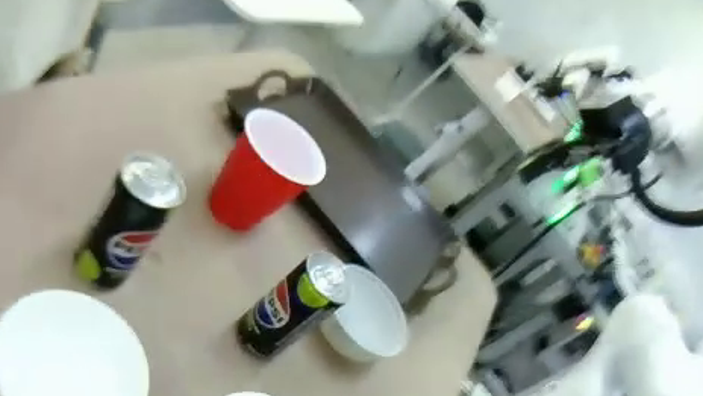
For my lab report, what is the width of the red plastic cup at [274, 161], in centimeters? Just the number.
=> 8.1
